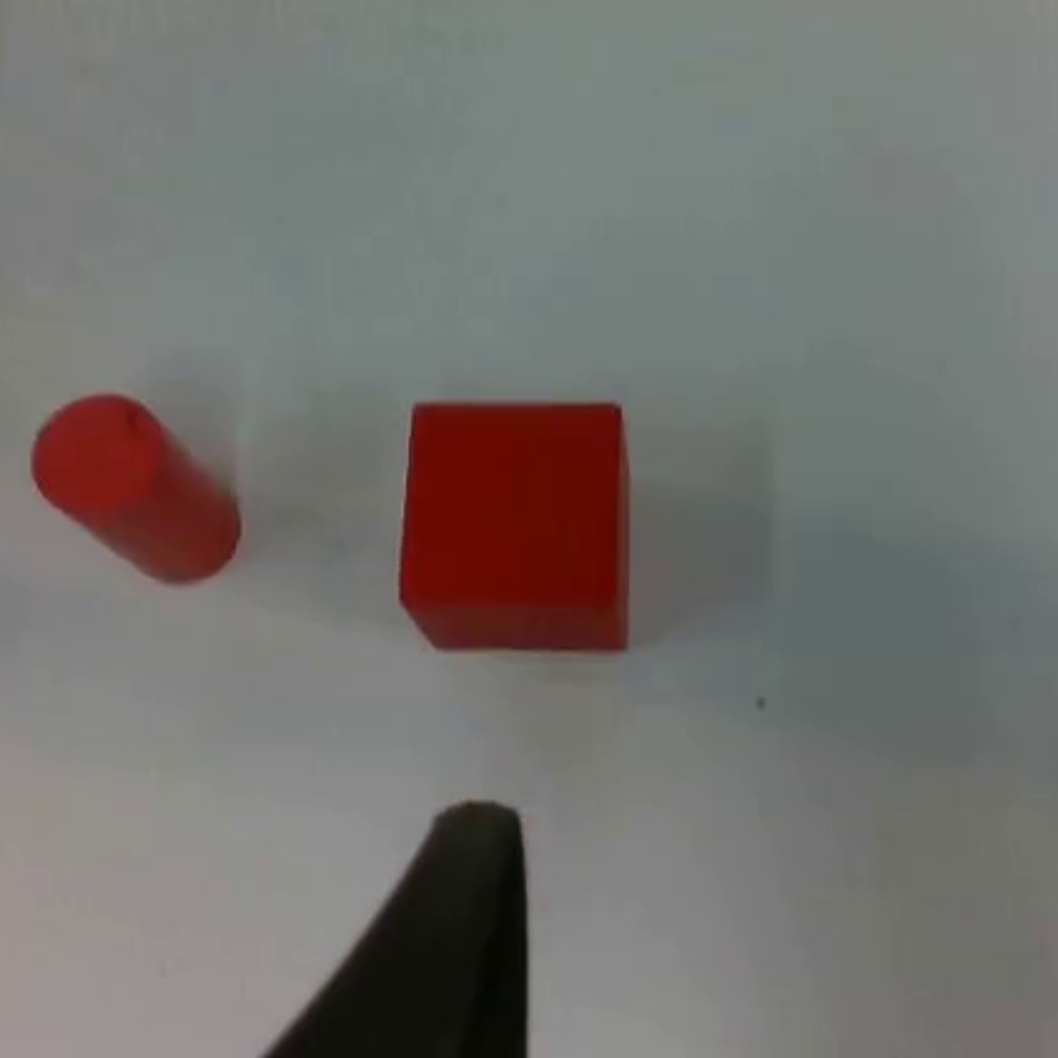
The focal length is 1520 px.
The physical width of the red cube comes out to 4.9cm.
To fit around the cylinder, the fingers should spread 2.7cm.
